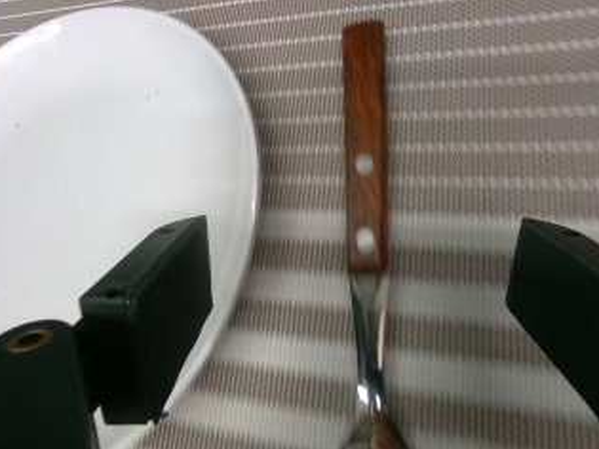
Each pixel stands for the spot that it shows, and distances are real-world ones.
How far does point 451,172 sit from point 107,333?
0.378 feet

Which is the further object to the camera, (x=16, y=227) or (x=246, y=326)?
(x=16, y=227)

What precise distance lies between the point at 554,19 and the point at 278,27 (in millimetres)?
108

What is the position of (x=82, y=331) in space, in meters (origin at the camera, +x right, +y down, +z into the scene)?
(-0.035, 0.017, 0.068)

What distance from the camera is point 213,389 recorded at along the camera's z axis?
0.146 meters

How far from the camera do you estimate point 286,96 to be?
16.9cm

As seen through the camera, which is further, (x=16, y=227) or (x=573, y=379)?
(x=16, y=227)

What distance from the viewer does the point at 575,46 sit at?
0.447ft

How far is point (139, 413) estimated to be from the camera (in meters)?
0.071

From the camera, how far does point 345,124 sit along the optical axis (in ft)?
0.488

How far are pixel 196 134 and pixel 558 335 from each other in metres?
0.144

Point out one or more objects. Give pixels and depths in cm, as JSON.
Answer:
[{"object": "striped placemat", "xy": [535, 111], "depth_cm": 13.5}, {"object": "wooden handle", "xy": [366, 147], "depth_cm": 14.3}, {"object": "white plate", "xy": [77, 187], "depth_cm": 18.8}]

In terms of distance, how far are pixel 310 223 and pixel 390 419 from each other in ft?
0.229

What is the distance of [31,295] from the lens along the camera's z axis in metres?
0.179

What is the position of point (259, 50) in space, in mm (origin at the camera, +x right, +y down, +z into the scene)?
(-17, -76, 180)

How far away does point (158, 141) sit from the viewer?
179mm

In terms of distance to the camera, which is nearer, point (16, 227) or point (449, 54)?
point (449, 54)

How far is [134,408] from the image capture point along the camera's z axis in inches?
2.78
